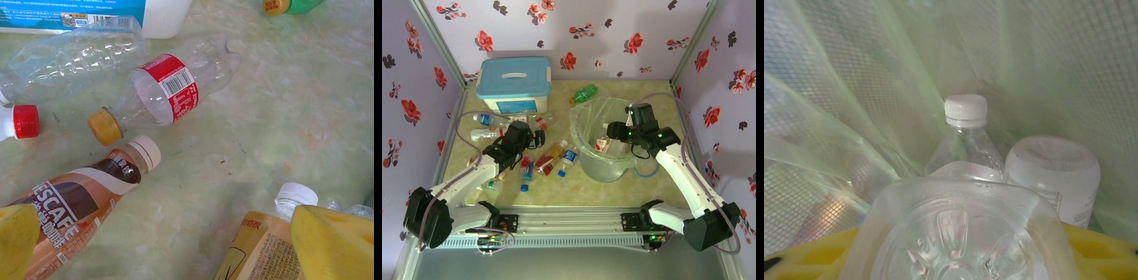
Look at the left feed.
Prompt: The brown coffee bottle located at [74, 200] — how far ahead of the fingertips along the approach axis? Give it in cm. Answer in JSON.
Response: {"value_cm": 5.9}

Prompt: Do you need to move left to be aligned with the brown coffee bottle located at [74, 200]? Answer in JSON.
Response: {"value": true}

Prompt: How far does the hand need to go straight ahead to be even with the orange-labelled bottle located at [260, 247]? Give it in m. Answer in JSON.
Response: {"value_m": 0.047}

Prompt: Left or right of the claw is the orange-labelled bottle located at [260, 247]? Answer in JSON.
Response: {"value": "right"}

